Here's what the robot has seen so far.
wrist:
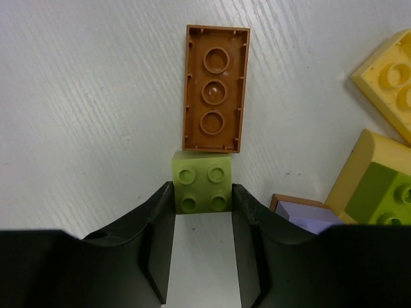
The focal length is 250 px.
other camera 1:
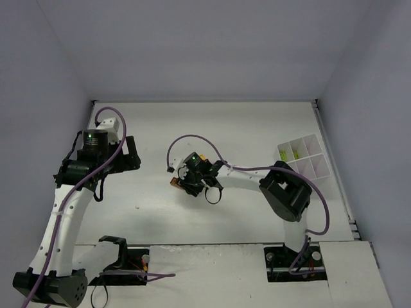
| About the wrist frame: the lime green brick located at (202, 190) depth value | 0.14 meters |
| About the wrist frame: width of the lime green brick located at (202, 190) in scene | 0.03 meters |
